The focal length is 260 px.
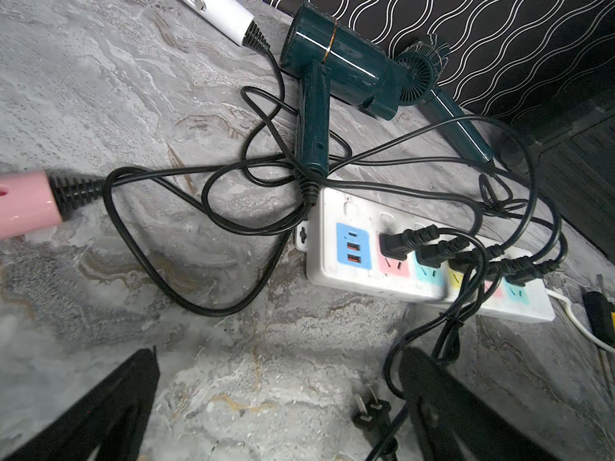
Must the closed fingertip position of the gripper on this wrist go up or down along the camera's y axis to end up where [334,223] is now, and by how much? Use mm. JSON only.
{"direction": "up", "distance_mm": 52}

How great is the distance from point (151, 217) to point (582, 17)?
65.9 centimetres

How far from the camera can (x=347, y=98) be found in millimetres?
323

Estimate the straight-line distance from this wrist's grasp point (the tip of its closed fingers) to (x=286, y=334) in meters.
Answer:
0.110

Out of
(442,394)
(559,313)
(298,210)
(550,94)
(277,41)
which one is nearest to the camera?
(442,394)

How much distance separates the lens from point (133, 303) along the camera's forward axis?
0.160 metres

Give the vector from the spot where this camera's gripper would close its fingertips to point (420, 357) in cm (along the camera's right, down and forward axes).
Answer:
(4.8, -0.6, -0.2)

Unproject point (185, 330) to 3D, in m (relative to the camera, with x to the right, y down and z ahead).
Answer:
(-0.084, 0.063, 0.170)

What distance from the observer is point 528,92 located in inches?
21.00

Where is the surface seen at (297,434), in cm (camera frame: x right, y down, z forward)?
(-0.8, 13.1, 18.4)

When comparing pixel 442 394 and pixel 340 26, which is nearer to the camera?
pixel 442 394

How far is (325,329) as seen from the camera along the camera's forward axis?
8.68 inches

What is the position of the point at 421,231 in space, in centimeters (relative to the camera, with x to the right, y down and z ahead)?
(8.8, 0.0, 21.5)

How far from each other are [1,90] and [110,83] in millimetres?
70

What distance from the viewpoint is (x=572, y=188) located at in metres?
0.453

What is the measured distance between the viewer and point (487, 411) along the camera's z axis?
0.073 m

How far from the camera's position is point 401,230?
0.856 ft

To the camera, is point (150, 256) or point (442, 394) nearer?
point (442, 394)

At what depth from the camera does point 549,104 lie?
0.426 metres

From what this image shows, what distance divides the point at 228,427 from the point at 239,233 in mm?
119

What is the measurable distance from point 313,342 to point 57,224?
19.8 cm

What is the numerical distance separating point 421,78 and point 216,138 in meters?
0.295

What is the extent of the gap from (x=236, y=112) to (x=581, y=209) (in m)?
0.569

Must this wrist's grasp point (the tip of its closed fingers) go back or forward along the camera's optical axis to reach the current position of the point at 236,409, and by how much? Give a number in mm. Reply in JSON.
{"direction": "forward", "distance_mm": 74}

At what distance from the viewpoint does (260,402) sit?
0.179 metres

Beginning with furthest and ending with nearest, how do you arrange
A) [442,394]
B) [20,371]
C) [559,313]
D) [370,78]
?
1. [559,313]
2. [370,78]
3. [20,371]
4. [442,394]

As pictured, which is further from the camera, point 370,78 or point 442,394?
point 370,78
